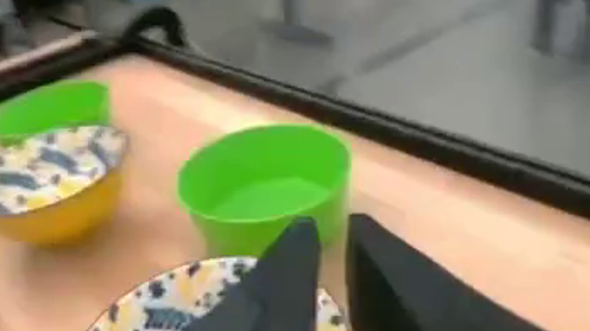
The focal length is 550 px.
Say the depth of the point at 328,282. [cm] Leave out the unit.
34.6
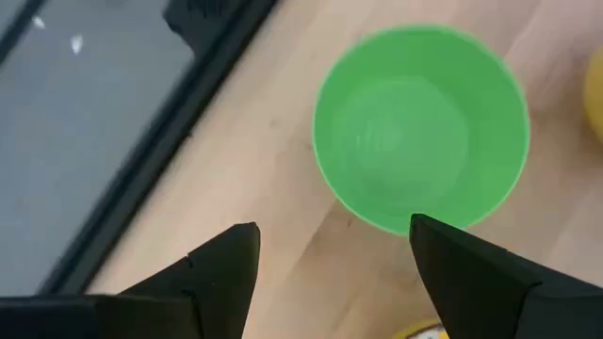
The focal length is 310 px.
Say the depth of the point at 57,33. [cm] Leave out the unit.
23.1
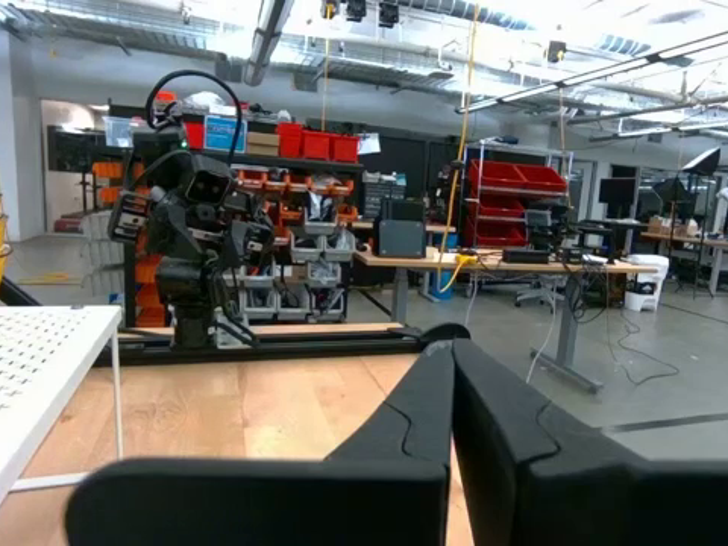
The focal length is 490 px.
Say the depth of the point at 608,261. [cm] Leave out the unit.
292.3
